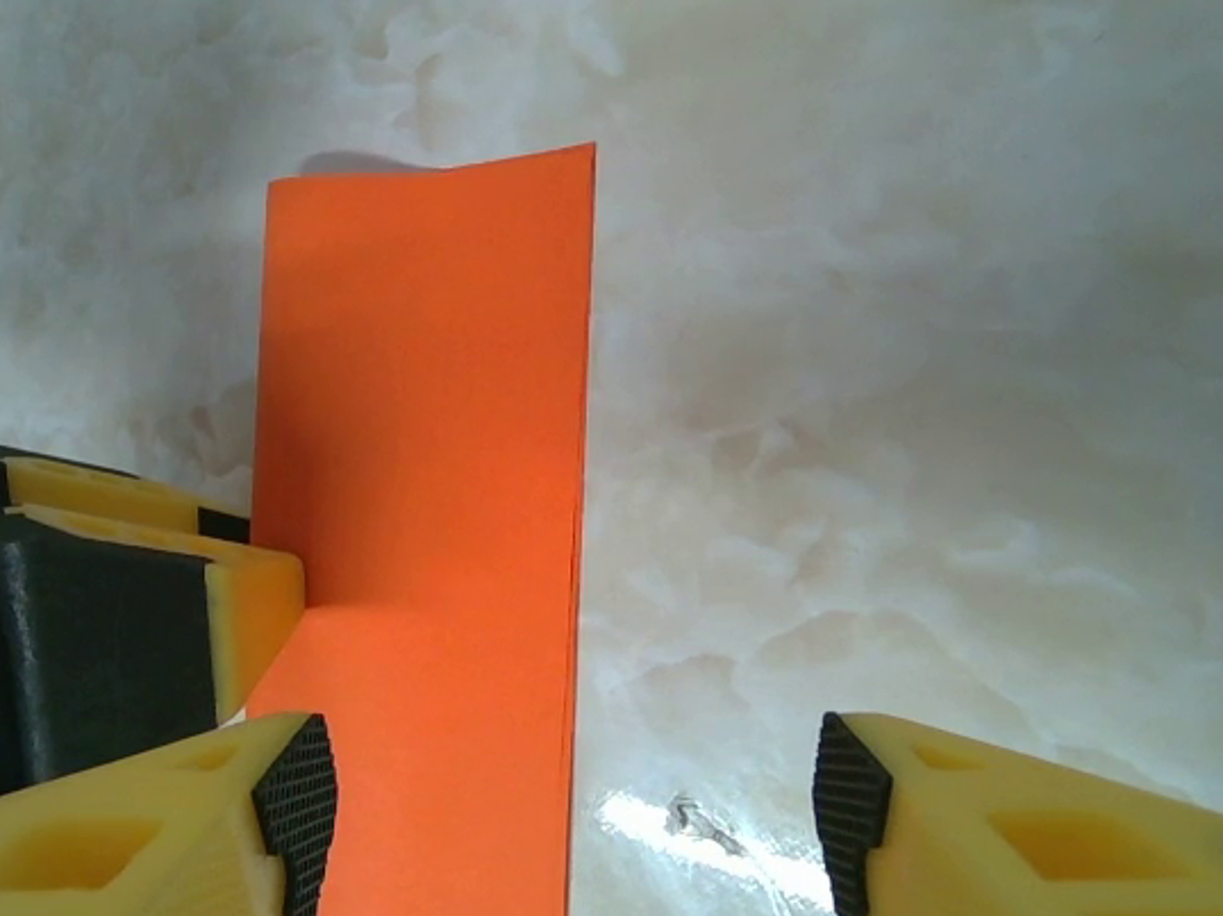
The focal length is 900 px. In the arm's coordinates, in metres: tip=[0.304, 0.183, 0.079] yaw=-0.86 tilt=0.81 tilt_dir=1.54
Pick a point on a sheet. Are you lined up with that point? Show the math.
Sheet: at (426, 501)
Going straight down, the gripper lands at: (829, 650)
Gap right in the image ≈ -0.093 m
Gap up in the image ≈ 0.024 m
Image right, in the arm's axes = (cos(yaw), sin(yaw)) = (cos(-0.86), sin(-0.86)) = (0.652, -0.758)
Image up, in the arm's axes = (-sin(yaw), cos(yaw)) = (0.758, 0.652)
Move = gap right × image right + gap up × image up = -0.093 × (0.652, -0.758) + 0.024 × (0.758, 0.652) = (-0.042, 0.086) m
Goal = tip + move = (0.304, 0.183) + (-0.042, 0.086) = (0.262, 0.269) m
Distance to move = √((-0.042)² + 0.086²) = 0.096 m
Lined up (within 0.02 m)? 0.096 ≥ 0.02, so no
